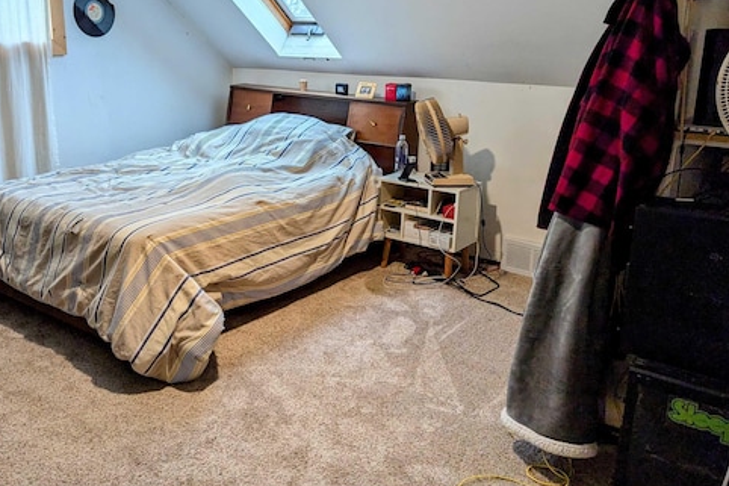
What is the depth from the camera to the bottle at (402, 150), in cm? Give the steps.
Opposite edges: (403, 133), (400, 172)
Actual span across the view ≈ 22.8 cm
Span in pixels = sqrt((403 - 400)^2 + (172 - 133)^2) = 39 px
Focal length ≈ 650 px
Distance = focal length * actual span / span in pixels = 650 * 22.8 / 39 = 380.0 cm
